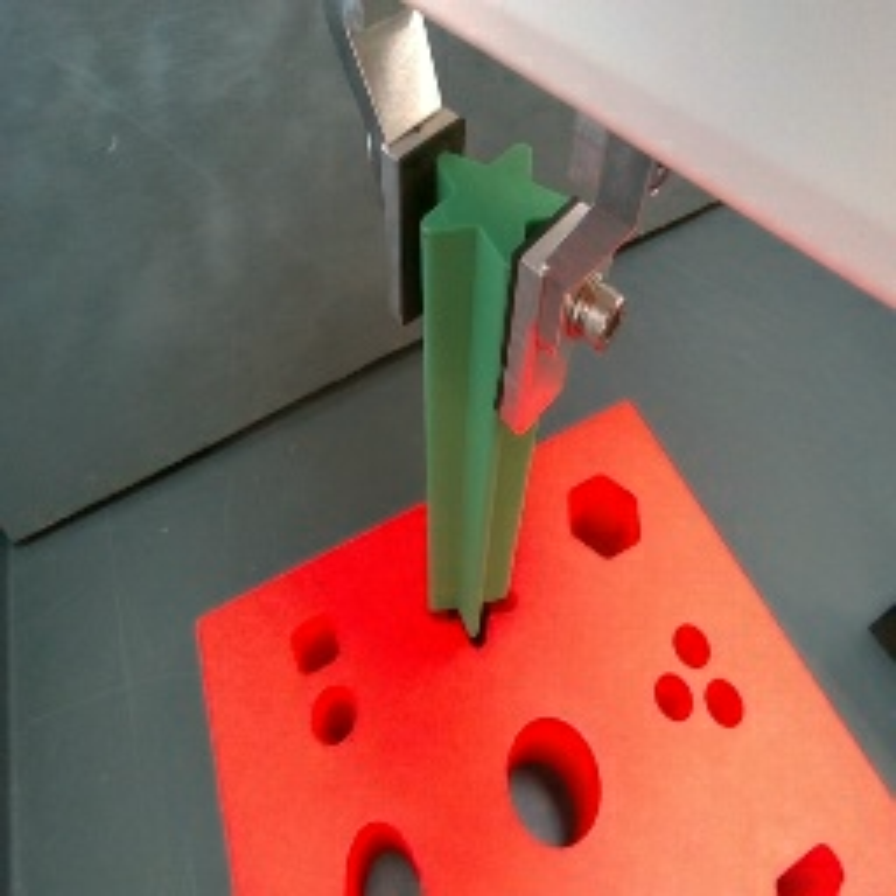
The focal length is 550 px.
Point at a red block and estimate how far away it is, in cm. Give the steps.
Position in the image: (631, 659)
Edges: (201, 651), (792, 651)
Apparent span = 792 - 201 = 591 px
Physical span: about 25.3 cm
Distance from the camera = focal length * physical span / apparent span = 550 * 25.3 / 591 = 23.5 cm
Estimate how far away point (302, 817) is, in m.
0.205
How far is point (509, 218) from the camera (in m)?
0.125
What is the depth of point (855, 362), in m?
0.374
